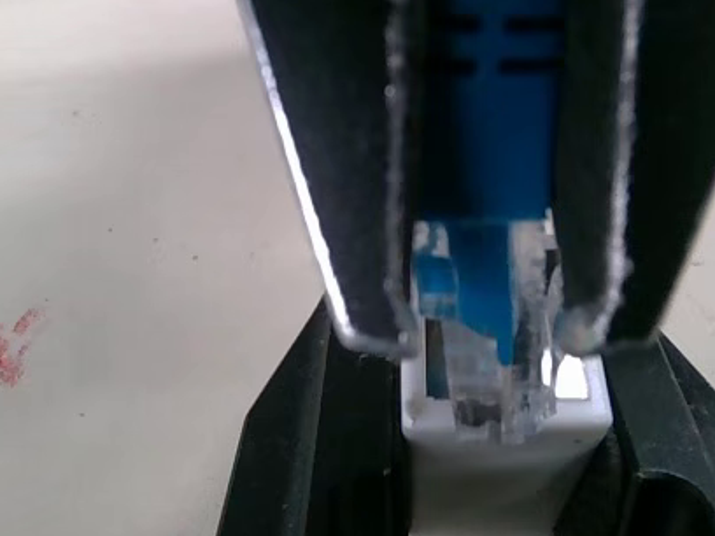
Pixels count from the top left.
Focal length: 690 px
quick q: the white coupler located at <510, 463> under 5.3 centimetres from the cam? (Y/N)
N.
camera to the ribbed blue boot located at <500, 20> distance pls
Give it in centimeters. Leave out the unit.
4.9
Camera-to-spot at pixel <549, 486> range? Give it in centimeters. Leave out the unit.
7.0
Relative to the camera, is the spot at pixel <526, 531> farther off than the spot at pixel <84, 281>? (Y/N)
N.
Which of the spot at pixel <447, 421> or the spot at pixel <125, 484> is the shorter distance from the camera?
spot at pixel <447, 421>
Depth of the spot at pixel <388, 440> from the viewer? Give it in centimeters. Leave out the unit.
6.4
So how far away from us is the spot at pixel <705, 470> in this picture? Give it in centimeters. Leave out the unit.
6.1
